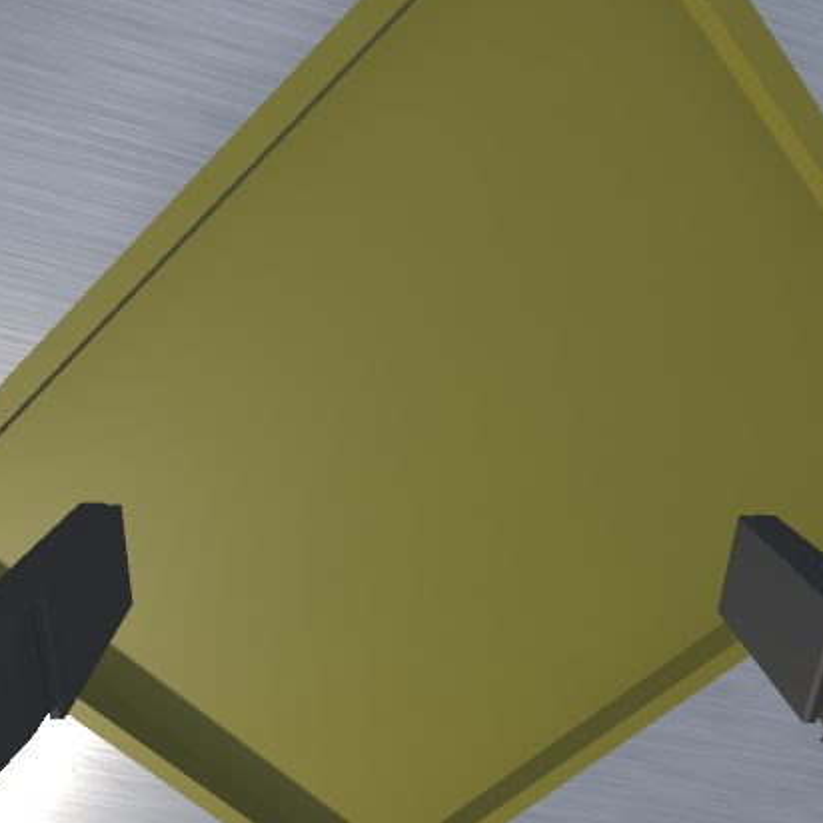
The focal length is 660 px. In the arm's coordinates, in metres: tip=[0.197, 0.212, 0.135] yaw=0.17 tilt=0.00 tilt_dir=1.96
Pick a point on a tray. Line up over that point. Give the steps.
Tray: at (468, 400)
Where the gripper would land: (413, 405)
Gap right in the picture ≈ 0.016 m
Gap up in the picture ≈ 0.001 m
Picture right, in the arm's axes = (cos(yaw), sin(yaw)) = (cos(0.17), sin(0.17)) = (0.986, 0.169)
Picture up, in the arm's axes = (-sin(yaw), cos(yaw)) = (-0.169, 0.986)
Move = gap right × picture right + gap up × picture up = 0.016 × (0.986, 0.169) + 0.001 × (-0.169, 0.986) = (0.016, 0.004) m
New position = tip + move = (0.197, 0.212) + (0.016, 0.004) = (0.213, 0.216) m
Length of the move = √(0.016² + 0.004²) = 0.016 m
Lined up before the move (within 0.02 m)? 0.016 < 0.02, so yes
